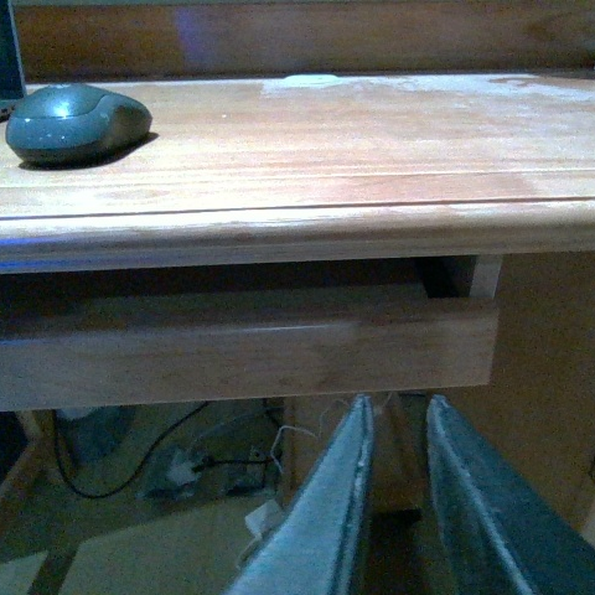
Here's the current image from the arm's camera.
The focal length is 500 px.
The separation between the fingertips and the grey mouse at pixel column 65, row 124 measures 26.0 centimeters.
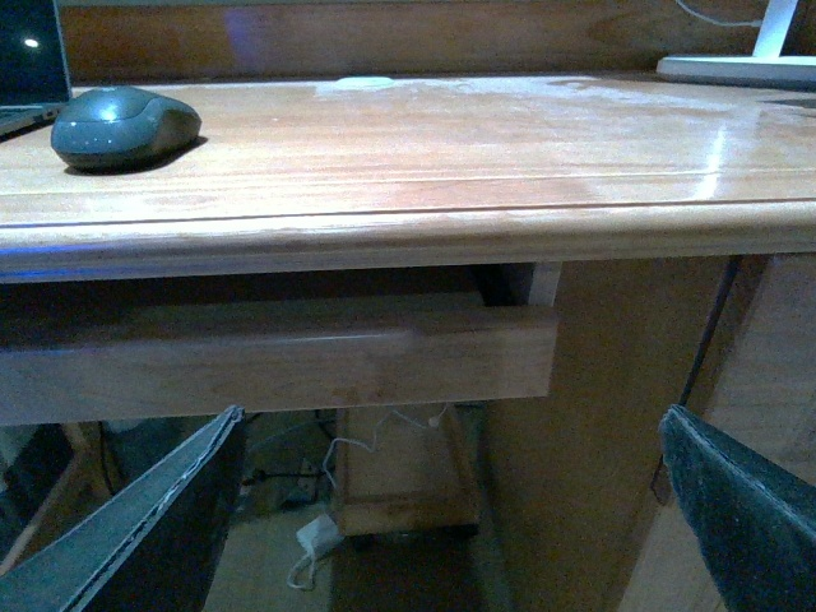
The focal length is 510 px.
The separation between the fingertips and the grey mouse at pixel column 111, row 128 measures 26.1 centimeters.
